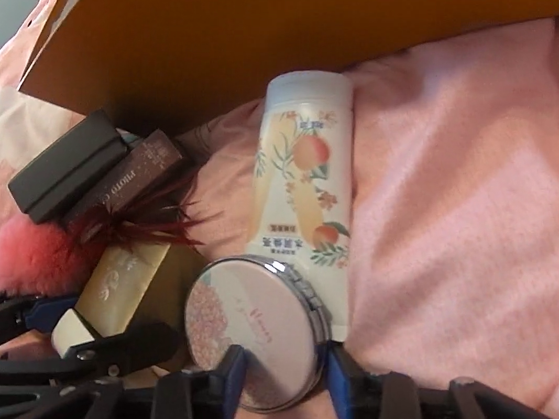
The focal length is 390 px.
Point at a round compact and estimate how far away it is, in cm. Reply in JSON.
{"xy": [253, 328], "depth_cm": 14.1}
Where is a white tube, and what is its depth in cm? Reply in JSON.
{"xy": [306, 171], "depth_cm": 15.6}
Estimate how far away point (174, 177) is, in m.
0.23
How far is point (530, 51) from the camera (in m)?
0.12
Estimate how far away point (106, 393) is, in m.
0.08
